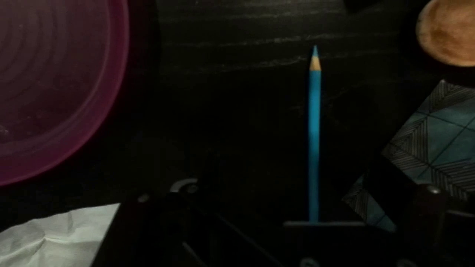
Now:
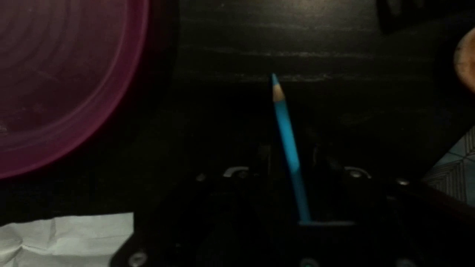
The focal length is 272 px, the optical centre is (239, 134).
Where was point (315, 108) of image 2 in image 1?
[293, 88]
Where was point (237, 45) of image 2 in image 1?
[215, 38]
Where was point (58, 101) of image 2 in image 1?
[58, 106]
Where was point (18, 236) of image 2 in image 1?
[40, 230]
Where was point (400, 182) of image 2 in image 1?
on the gripper
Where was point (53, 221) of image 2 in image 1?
[69, 214]
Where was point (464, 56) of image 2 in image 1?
[424, 27]
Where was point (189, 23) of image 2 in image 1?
[168, 22]
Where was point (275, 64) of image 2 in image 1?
[253, 52]
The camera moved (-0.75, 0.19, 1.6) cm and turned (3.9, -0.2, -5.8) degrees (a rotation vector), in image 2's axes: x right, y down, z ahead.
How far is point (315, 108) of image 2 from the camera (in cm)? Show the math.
In image 1: (293, 88)
Lens distortion: small
Corrected for the turn = (293, 88) rotated by (-3.9, 0.2, 5.8) degrees = (297, 112)
Disparity in x = 297 - 315 = -18 px
Pixels from centre = 297 - 239 = 58 px
Depth = (focal length * move right - pixels from centre * move ahead) / disparity = (272 * (-0.75) - 58 * 1.6) / (-18) = (-204 - 92.8) / (-18) = -296.8 / (-18) = 16.5 cm
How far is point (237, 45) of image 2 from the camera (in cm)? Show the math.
In image 1: (215, 38)
Lens distortion: small
Corrected for the turn = (215, 38) rotated by (-3.9, 0.2, 5.8) degrees = (225, 57)
Disparity in x = 225 - 237 = -12 px
Pixels from centre = 225 - 239 = -14 px
Depth = (focal length * move right - pixels from centre * move ahead) / disparity = (272 * (-0.75) - (-14) * 1.6) / (-12) = (-204 - (-22.4)) / (-12) = -181.6 / (-12) = 15.1 cm
